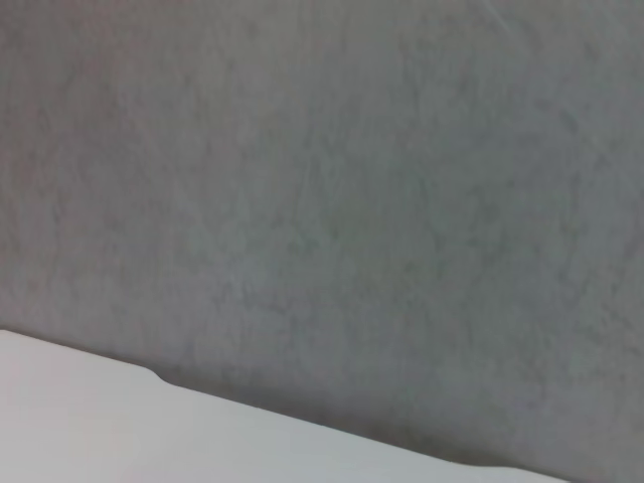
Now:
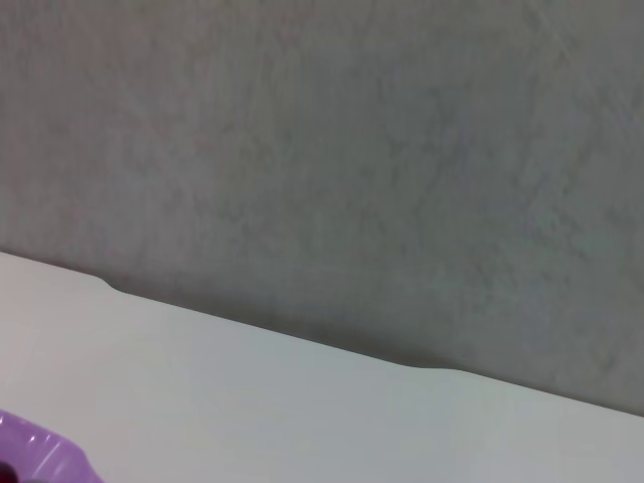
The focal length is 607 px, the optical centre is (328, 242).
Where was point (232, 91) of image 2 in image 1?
[282, 191]
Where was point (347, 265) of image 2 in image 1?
[396, 358]
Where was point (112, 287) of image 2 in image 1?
[162, 379]
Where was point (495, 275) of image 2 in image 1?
[548, 369]
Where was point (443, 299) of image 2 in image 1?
[495, 393]
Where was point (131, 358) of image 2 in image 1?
[185, 458]
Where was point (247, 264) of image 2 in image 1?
[295, 356]
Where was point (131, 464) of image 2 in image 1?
out of view
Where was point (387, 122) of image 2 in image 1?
[433, 219]
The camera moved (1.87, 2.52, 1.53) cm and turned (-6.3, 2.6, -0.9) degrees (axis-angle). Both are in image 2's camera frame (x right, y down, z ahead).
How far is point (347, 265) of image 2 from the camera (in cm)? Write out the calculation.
Same point in image 1: (396, 358)
Lens distortion: small
Without the rotation = (396, 358) rotated by (6.3, -2.6, 0.9) degrees = (366, 290)
Parallax in y = 290 − 265 = 25 px
Pixels from centre = 290 − 242 = 48 px
Depth = (focal length × move down − pixels from centre × move ahead) / parallax = (607 × 2.52 − 48 × 1.53) / 25 = (1529.64 − 73.44) / 25 = 1456.2 / 25 = 58.2 cm
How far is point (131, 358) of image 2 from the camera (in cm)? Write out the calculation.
Same point in image 1: (185, 458)
Lens distortion: small
Without the rotation = (185, 458) rotated by (6.3, -2.6, 0.9) degrees = (158, 385)
Parallax in x = 158 − 131 = 27 px
Pixels from centre = 158 − 328 = -170 px
Depth = (focal length × move right − pixels from centre × move ahead) / parallax = (607 × 1.87 − (-170) × 1.53) / 27 = (1135.09 − (-260.1)) / 27 = 1395.19 / 27 = 51.7 cm
